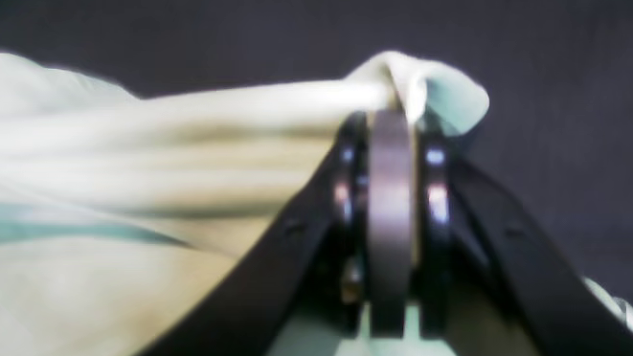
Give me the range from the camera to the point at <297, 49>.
Its depth is about 0.227 metres.

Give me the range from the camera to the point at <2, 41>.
Its depth is about 0.250 metres.

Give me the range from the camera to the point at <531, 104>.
Its depth is about 0.206 metres.

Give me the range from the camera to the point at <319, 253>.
Its depth is about 0.082 metres.

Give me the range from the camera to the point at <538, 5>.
Its depth is about 0.210 metres.

